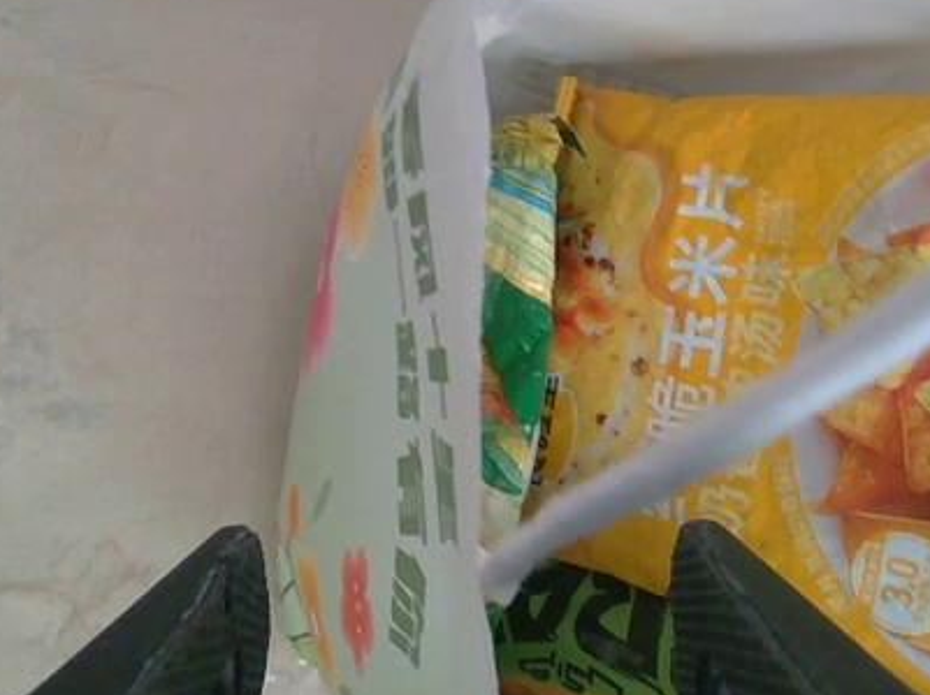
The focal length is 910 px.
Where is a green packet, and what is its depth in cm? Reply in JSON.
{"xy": [520, 309], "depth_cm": 22.0}
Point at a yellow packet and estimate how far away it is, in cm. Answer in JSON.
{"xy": [810, 494], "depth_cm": 20.4}
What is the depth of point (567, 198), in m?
0.250
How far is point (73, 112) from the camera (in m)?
0.360
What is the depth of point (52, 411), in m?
0.336
